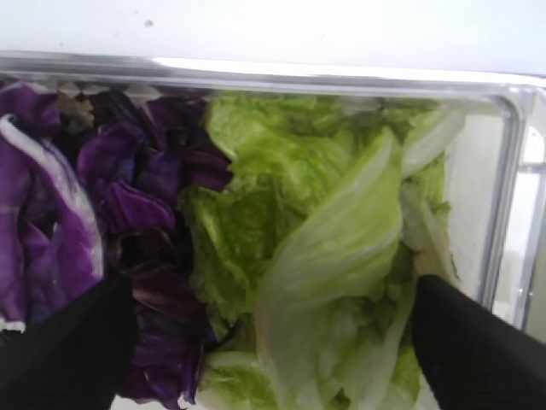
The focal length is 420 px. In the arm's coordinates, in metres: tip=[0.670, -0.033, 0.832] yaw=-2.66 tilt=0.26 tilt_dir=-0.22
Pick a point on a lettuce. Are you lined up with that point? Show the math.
Lettuce: at (324, 257)
Spot straight below the gripper: (274, 307)
Error right in the image: about 0.014 m
Error up in the image: about 0.018 m
Image right, in the arm's axes = (cos(yaw), sin(yaw)) = (cos(-2.66), sin(-2.66)) = (-0.886, -0.463)
Image up, in the arm's axes = (-sin(yaw), cos(yaw)) = (0.463, -0.886)
Move = error right * image right + error up * image up = 0.014 * (-0.886, -0.463) + 0.018 * (0.463, -0.886) = (-0.004, -0.022) m
Target = tip + move = (0.670, -0.033) + (-0.004, -0.022) = (0.666, -0.055) m
Distance to move = sqrt((-0.004)^2 + (-0.022)^2) = 0.022 m
Lined up (within 0.02 m)? 0.022 >= 0.02, so no
